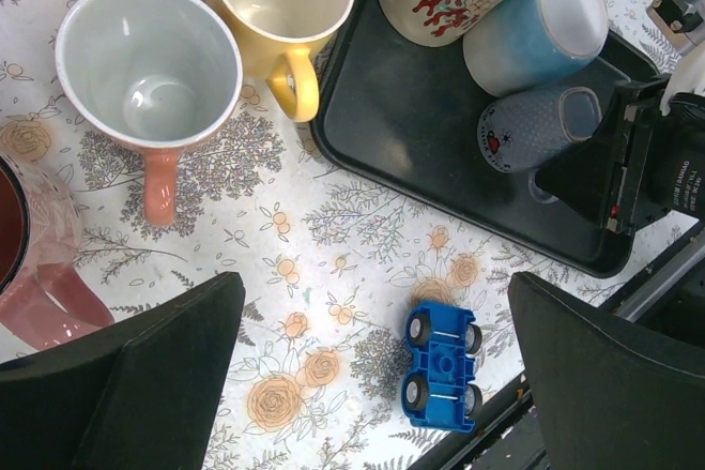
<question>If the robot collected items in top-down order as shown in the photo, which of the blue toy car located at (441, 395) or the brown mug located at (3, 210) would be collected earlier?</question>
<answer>the brown mug</answer>
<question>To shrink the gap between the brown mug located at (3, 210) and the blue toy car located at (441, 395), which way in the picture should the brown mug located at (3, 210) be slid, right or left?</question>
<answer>right</answer>
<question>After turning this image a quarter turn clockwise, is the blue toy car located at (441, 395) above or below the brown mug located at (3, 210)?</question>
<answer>below</answer>
